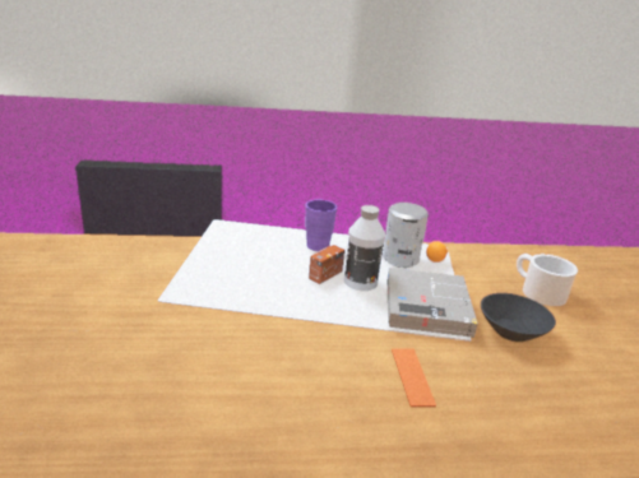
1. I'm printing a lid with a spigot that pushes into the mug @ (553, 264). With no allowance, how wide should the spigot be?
About 7 cm.
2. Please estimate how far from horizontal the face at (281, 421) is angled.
About 0°.
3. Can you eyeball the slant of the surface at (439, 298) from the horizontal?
About 0°.
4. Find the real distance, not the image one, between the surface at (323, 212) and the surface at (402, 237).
About 16 cm.
